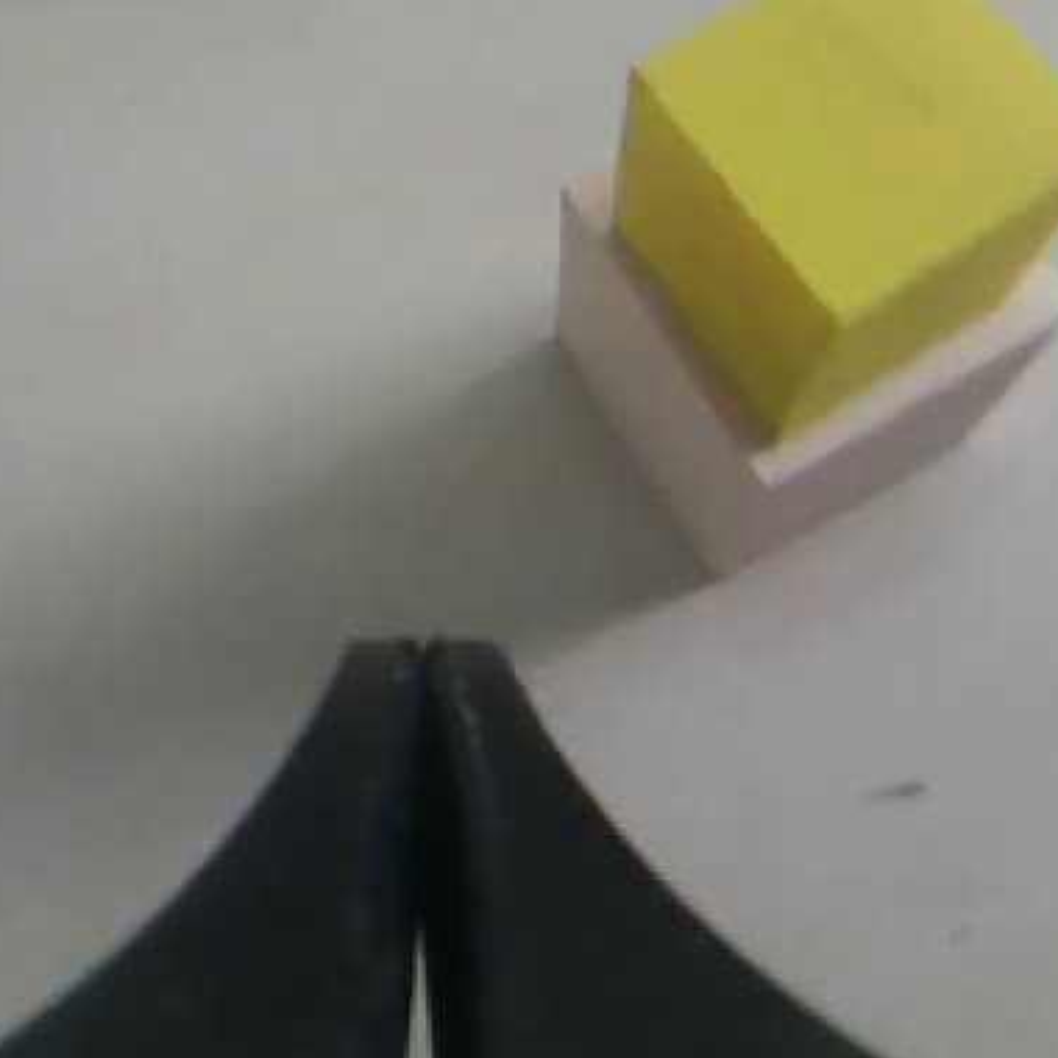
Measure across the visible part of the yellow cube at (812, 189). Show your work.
True span ≈ 8.1 cm
Opposite edges: (668, 291), (1023, 41)
Apparent span = sqrt((1023 - 668)^2 + (291 - 41)^2) = 434 px
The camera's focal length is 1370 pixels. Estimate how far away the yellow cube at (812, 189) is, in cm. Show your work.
Depth = focal length * true span / apparent span = 1370 * 8.1 / 434 = 25.6 cm
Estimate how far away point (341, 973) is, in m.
0.07
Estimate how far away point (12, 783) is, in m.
0.34
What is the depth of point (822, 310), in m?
0.23
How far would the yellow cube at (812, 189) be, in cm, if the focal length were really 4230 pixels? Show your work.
Depth = focal length * true span / apparent span = 4230 * 8.1 / 434 = 78.9 cm
